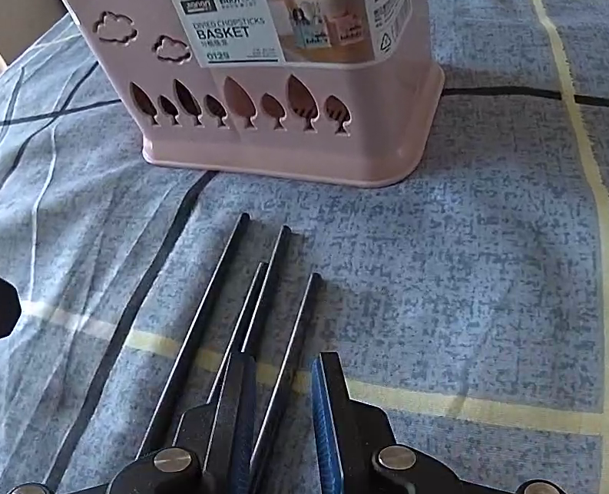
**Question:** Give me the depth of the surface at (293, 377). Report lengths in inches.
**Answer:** 6 inches.

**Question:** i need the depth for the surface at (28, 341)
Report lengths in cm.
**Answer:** The camera is 18 centimeters from the surface at (28, 341).

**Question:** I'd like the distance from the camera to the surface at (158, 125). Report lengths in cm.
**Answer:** Close to 22 centimeters.

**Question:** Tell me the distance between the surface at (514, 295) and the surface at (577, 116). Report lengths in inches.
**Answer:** Around 4 inches.

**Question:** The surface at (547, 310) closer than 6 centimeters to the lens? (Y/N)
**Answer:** N.

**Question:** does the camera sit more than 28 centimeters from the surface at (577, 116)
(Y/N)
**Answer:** N.

